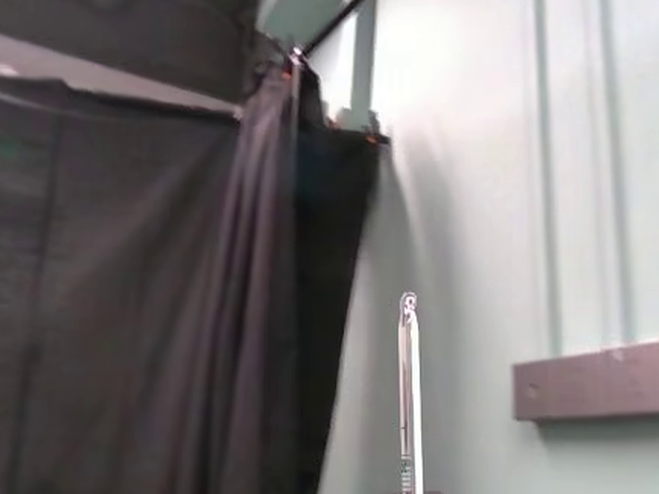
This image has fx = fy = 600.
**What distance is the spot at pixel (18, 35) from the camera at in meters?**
~2.90 metres.

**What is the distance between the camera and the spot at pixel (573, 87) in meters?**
~0.96 metres.

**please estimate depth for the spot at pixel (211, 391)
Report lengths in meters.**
~1.12 metres.

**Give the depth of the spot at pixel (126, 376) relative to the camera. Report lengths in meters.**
~1.23 metres.

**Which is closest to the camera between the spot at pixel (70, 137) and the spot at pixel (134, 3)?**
The spot at pixel (70, 137).

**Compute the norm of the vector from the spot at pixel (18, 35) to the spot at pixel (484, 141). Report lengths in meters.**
~2.56 metres.

